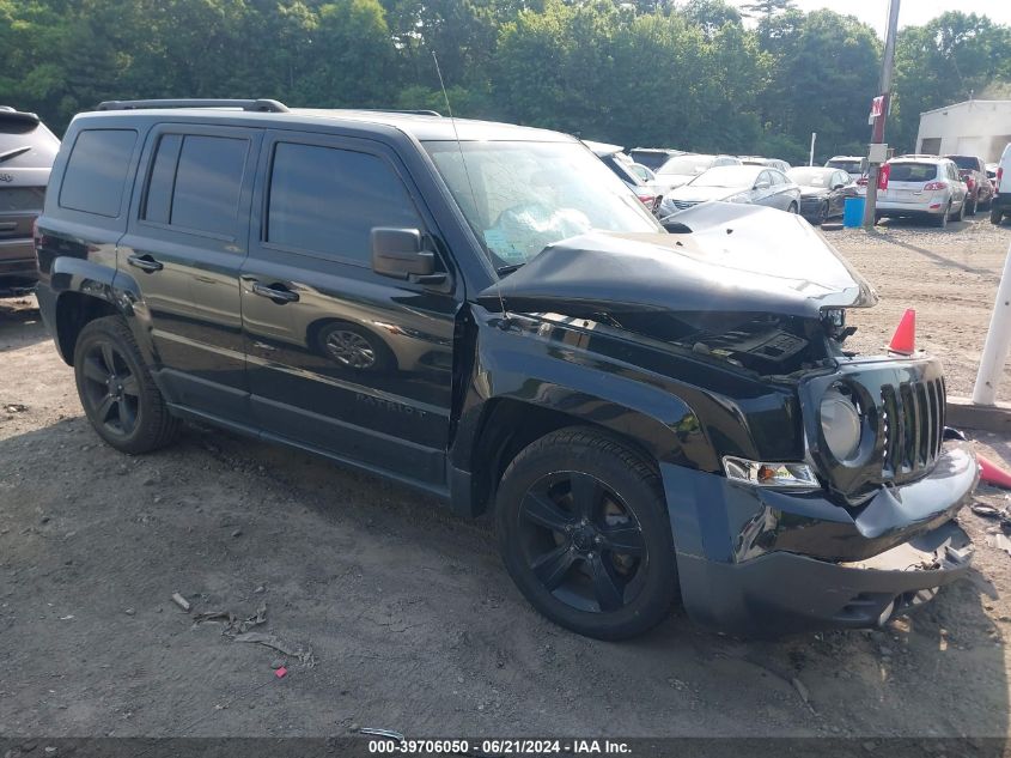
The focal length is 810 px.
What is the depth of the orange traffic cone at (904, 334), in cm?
430.5
